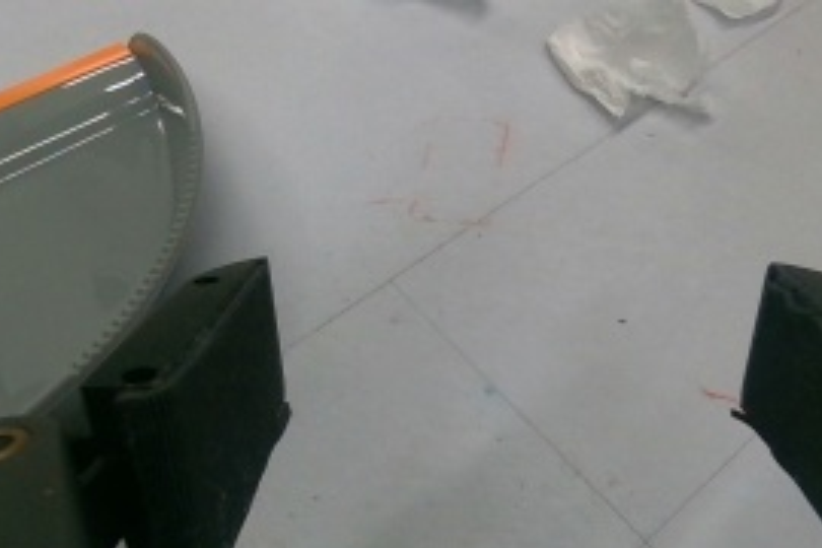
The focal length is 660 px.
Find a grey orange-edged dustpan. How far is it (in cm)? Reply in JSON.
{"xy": [10, 214], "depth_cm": 19.2}
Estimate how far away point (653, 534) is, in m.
0.146
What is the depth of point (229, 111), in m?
0.214
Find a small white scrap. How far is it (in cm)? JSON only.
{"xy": [625, 53], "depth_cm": 21.9}
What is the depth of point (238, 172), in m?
0.202
